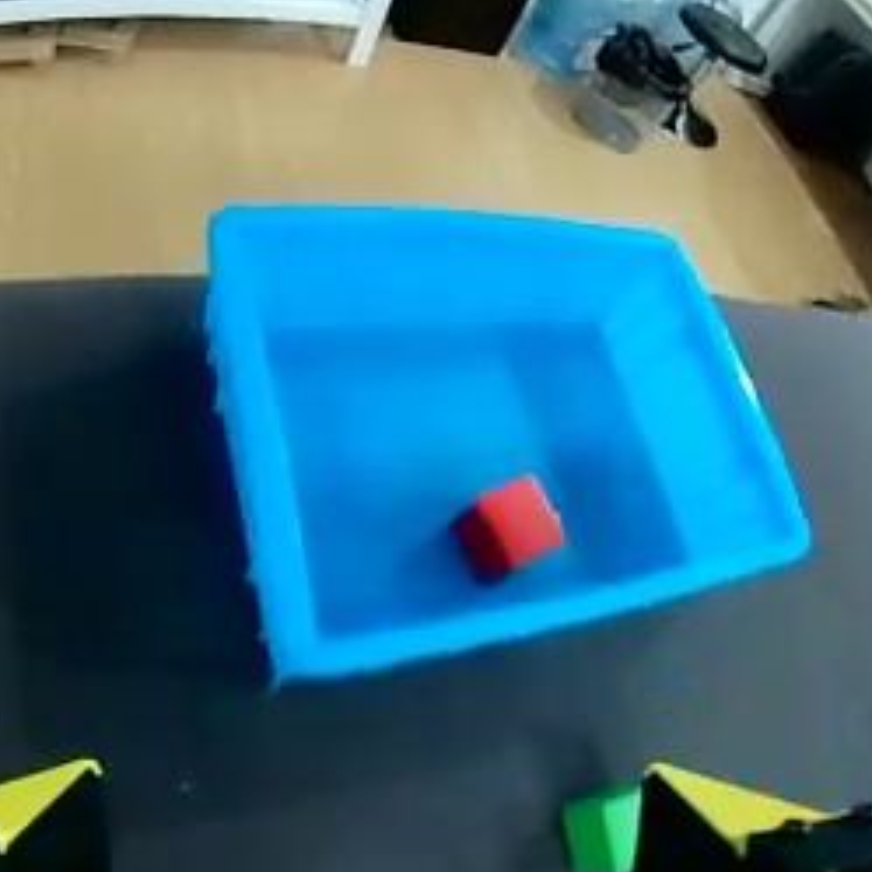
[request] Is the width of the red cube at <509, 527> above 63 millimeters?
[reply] no
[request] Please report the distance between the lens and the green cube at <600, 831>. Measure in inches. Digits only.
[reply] 9.8
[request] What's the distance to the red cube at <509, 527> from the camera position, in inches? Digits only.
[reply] 10.9
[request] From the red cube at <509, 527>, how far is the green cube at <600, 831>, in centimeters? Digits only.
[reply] 12.3
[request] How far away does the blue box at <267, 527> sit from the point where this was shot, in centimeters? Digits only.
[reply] 20.8
